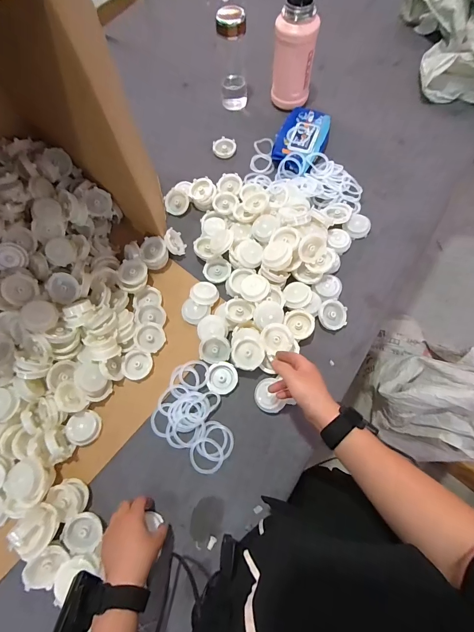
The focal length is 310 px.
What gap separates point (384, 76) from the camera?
94.2 centimetres

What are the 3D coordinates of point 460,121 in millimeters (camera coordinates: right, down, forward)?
(560, -489, 784)

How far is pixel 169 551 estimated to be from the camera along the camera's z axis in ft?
1.619

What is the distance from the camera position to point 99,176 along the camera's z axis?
0.638 m

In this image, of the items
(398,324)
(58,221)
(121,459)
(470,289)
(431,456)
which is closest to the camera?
(121,459)

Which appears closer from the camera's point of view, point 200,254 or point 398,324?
point 200,254

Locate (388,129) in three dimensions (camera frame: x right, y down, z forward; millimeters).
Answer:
(400, -493, 822)

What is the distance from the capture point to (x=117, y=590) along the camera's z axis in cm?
37.4

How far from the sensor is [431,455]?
884mm

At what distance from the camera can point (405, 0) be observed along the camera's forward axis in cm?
94.3

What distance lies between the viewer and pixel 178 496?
52.8 cm

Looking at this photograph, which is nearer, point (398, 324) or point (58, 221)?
point (58, 221)

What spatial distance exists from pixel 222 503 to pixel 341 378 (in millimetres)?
300

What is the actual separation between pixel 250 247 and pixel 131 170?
0.832ft

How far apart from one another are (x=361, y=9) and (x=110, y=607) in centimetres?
179.2

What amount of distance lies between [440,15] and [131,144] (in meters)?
1.009

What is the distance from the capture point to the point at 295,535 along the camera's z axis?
32.9 cm

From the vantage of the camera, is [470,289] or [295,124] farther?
[470,289]

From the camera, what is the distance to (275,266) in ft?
1.934

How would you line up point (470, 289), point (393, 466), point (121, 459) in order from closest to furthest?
point (393, 466), point (121, 459), point (470, 289)

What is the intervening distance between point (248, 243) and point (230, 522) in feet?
1.628

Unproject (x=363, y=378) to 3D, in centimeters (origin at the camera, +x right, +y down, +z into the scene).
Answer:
(38.2, 18.9, 94.5)

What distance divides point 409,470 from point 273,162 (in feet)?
2.330
